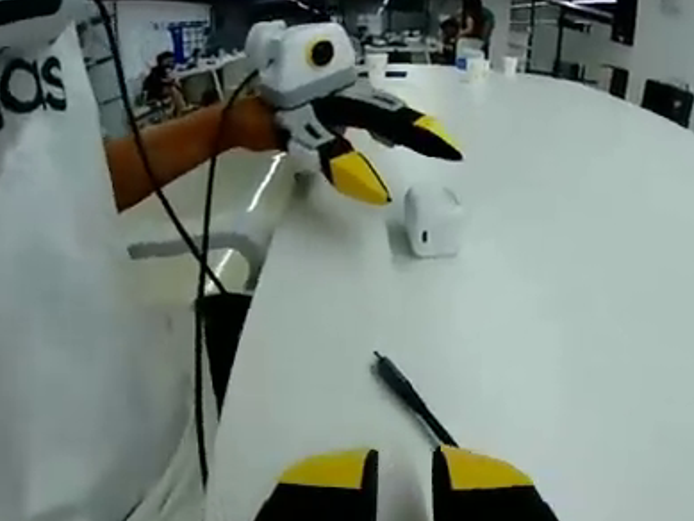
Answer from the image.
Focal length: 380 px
What distance is the adapter @ 430,218 from the camera at?
(a) 4.8 inches
(b) 2.5 inches
(c) 9.4 inches
=> (c) 9.4 inches
What distance is pixel 393,157 from the camera at?
(a) 10.7 inches
(b) 16.9 inches
=> (b) 16.9 inches
What distance is pixel 564,425 from the camera at?
(a) 3.0 inches
(b) 5.3 inches
(c) 17.4 inches
(d) 9.6 inches
=> (b) 5.3 inches
What distance is pixel 202,77 from the camera at?
(a) 88.9 inches
(b) 129.1 inches
(c) 272.3 inches
(d) 187.5 inches
=> (d) 187.5 inches
